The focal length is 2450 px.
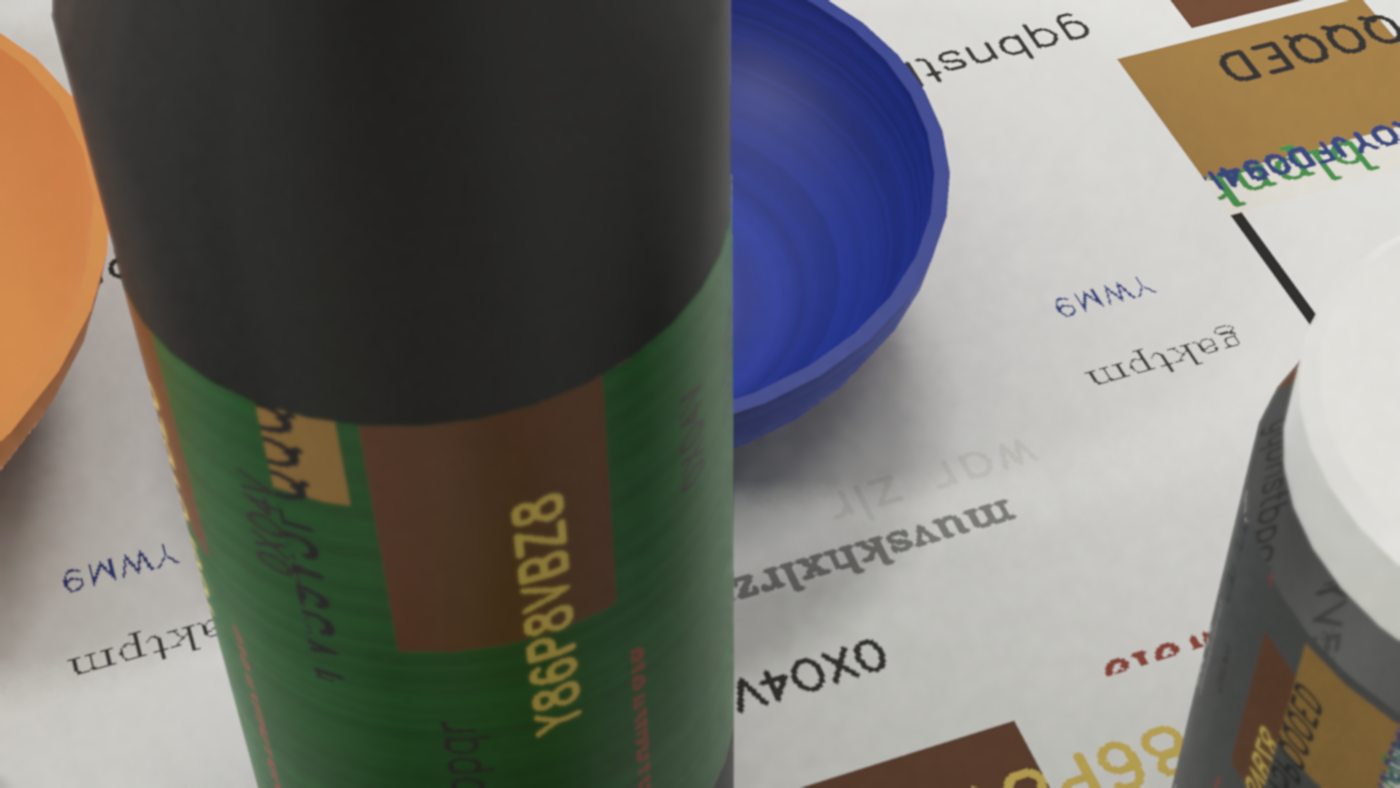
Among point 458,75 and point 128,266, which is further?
point 128,266

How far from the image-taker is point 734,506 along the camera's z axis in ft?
1.51

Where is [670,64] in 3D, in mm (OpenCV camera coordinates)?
(-3, -35, 260)

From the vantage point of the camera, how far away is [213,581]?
324 mm

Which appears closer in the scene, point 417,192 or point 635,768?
point 417,192

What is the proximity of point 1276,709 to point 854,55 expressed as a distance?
22.7 centimetres

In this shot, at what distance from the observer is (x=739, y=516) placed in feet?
1.51

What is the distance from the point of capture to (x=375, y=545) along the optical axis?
11.55 inches

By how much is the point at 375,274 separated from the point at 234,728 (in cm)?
19.1

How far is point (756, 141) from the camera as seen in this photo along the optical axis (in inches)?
20.12

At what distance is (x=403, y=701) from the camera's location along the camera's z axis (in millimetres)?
317

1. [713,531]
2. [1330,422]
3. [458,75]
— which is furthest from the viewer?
[713,531]

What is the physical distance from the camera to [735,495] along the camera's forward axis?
46.4 centimetres

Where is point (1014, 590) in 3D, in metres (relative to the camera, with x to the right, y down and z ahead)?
(0.058, 0.036, 0.448)

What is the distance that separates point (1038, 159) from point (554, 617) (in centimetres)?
24.7

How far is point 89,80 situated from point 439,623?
83mm

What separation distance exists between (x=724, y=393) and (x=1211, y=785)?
0.274 feet

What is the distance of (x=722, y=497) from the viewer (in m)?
0.33

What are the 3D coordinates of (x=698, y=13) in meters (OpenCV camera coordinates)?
(0.000, -0.041, 0.264)

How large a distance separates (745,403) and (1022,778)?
8.0cm

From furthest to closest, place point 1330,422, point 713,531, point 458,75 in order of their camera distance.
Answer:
1. point 713,531
2. point 1330,422
3. point 458,75

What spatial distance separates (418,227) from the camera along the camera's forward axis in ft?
0.83
